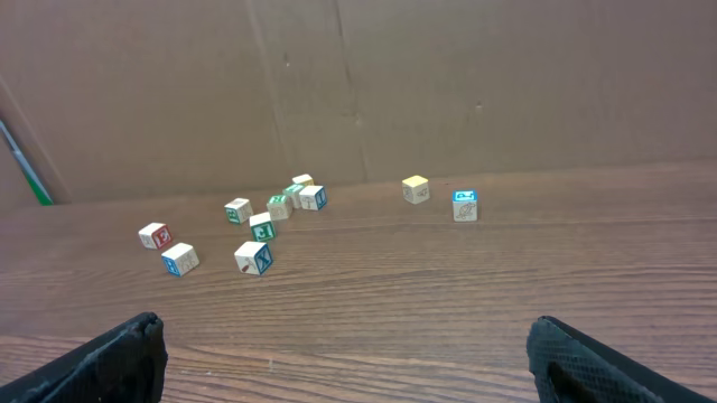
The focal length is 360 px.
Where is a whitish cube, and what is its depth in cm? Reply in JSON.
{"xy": [180, 258], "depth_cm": 47.6}
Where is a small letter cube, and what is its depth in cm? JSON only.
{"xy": [417, 194], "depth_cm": 54.1}
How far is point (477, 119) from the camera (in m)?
0.571
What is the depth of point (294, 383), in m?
0.302
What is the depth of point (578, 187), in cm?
50.9
